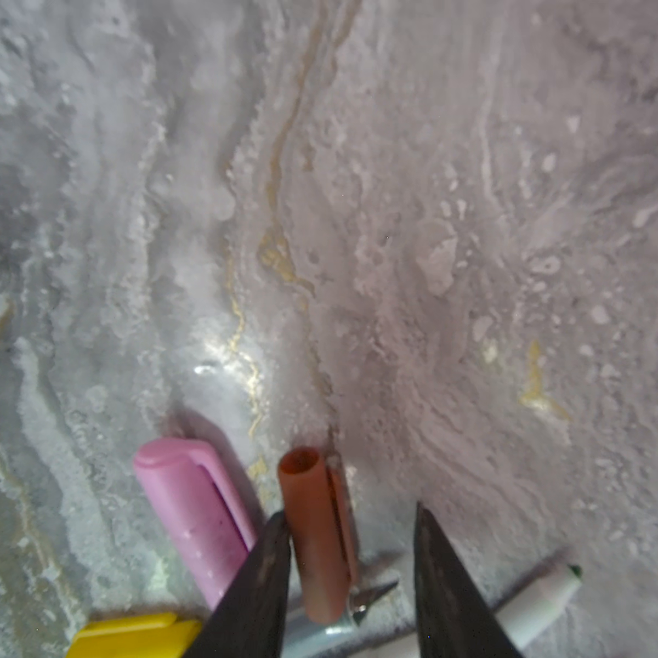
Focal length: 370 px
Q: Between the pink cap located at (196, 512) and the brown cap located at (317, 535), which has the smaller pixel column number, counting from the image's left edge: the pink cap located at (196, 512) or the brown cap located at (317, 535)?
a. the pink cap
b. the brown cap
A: a. the pink cap
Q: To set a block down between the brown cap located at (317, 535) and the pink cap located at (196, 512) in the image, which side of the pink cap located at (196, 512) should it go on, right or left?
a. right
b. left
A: a. right
